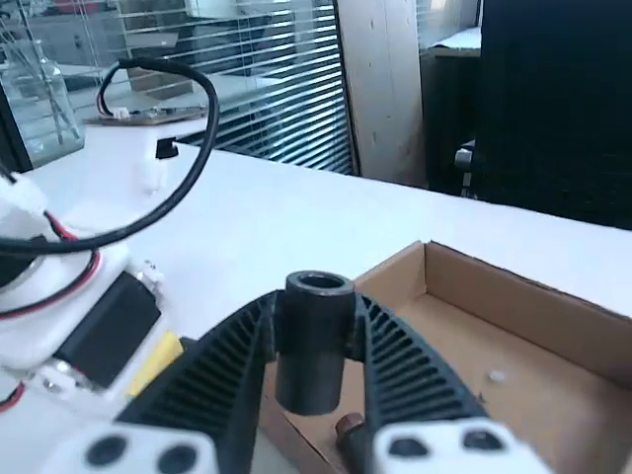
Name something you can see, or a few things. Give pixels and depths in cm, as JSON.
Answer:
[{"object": "upright black sleeve", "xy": [314, 341], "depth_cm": 11.9}]

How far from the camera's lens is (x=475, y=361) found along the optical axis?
0.874 feet

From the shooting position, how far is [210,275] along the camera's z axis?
0.35m

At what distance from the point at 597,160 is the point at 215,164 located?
0.53 metres

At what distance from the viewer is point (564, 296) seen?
0.25 meters

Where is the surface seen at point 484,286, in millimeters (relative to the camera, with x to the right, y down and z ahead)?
(101, 32, 287)

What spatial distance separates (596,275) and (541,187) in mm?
400

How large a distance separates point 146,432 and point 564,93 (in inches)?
27.29

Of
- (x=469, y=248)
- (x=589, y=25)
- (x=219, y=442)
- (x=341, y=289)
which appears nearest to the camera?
(x=219, y=442)

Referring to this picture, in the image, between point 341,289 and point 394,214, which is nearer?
point 341,289

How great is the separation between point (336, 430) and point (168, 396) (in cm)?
15.3

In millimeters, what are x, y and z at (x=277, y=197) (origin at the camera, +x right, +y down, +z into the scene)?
(-51, -42, 467)

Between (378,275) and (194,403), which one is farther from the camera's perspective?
(378,275)

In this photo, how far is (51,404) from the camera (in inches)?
9.58

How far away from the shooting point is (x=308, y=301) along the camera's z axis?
11.6cm

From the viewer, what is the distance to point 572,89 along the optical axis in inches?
24.13

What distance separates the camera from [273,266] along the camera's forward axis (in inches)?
14.04

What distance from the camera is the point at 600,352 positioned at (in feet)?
0.81
